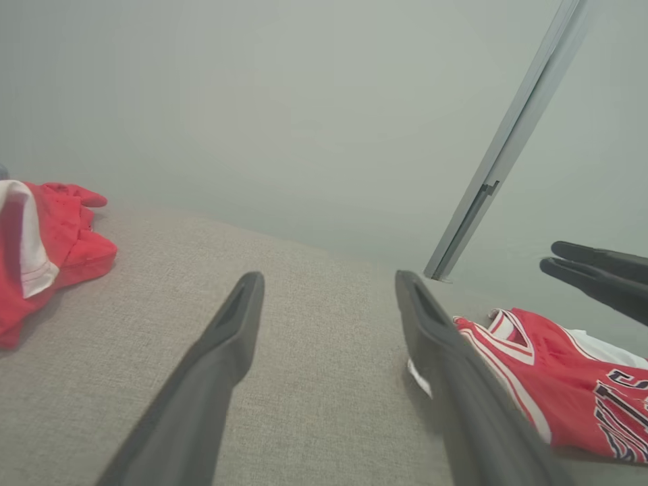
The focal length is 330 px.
Q: Is pixel (x=98, y=391) nearer than 0.1 m to the camera or not?
1. No
2. Yes
A: 1
Q: I'd like the distance from the camera to pixel (x=499, y=250).
1. 1.24 m
2. 0.78 m
3. 1.98 m
4. 0.49 m
A: 2
Q: What's farther from the viewpoint: pixel (x=208, y=301) or pixel (x=419, y=427)?
1. pixel (x=208, y=301)
2. pixel (x=419, y=427)
A: 1
